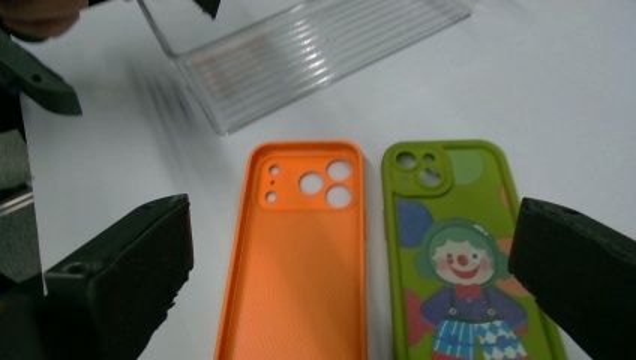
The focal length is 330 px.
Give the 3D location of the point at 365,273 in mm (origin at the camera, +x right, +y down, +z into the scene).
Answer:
(26, 51, 177)

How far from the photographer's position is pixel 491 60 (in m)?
0.26

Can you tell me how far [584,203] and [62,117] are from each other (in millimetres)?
394

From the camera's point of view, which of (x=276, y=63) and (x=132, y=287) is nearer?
(x=132, y=287)

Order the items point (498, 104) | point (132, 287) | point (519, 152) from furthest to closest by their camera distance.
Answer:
point (498, 104) → point (519, 152) → point (132, 287)

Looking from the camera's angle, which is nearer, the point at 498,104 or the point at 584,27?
the point at 498,104

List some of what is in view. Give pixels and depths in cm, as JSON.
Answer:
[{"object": "orange phone case", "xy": [300, 248], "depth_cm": 19.5}]

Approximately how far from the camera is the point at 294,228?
201 mm

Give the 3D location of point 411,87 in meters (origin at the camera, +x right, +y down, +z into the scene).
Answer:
(0.073, -0.072, 0.253)

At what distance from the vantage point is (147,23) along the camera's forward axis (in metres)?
0.34

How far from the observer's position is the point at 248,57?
29.1 cm

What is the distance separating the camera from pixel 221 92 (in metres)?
0.27

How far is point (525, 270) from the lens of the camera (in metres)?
0.08

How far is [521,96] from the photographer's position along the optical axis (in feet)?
0.78

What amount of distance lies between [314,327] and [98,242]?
0.434 ft

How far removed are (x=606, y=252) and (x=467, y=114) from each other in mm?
189

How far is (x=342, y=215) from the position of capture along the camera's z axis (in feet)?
0.66

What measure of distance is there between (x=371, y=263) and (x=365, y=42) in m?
0.20
